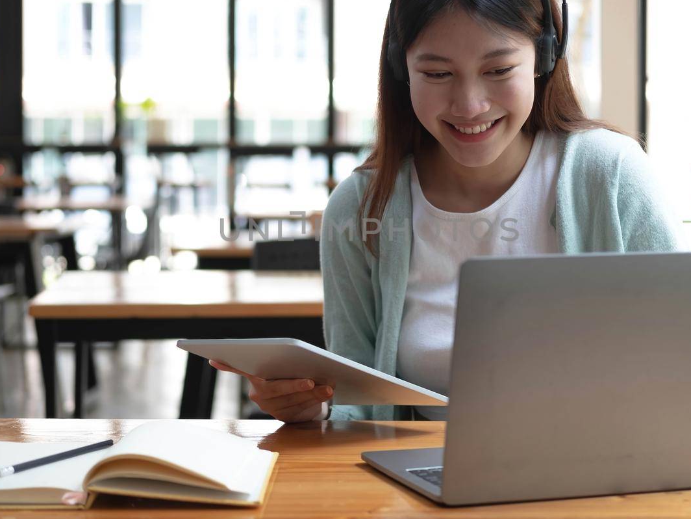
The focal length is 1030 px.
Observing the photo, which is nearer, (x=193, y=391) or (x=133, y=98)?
(x=193, y=391)

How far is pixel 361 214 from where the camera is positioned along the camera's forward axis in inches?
61.3

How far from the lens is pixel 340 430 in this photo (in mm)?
1296

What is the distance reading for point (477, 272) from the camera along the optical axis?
86cm

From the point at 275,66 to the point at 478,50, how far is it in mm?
8679

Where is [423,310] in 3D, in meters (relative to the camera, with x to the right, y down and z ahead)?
(0.11, 0.07, 1.51)

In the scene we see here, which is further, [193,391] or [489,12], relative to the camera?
[193,391]

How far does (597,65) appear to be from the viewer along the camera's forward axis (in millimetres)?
4971

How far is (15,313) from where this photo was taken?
7029 millimetres

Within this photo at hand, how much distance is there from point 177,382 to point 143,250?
7.42 feet

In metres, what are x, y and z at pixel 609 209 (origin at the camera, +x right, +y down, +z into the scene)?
(0.37, -0.07, 1.41)

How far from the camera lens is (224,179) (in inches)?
385

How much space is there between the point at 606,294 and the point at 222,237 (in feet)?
11.0

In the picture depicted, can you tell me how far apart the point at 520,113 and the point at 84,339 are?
4.94 feet

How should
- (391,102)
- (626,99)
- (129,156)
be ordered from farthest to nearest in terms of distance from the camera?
1. (129,156)
2. (626,99)
3. (391,102)

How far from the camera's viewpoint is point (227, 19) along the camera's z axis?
9.75 metres

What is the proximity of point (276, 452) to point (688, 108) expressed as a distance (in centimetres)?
660

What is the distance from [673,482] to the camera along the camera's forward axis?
1001 mm

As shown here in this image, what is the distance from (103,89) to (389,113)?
8677 mm

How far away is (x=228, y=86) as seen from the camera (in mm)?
9821

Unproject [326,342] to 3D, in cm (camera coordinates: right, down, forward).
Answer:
(-3, 13, 163)

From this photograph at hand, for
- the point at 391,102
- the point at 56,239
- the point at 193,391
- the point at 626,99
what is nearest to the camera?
the point at 391,102

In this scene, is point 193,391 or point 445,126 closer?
point 445,126
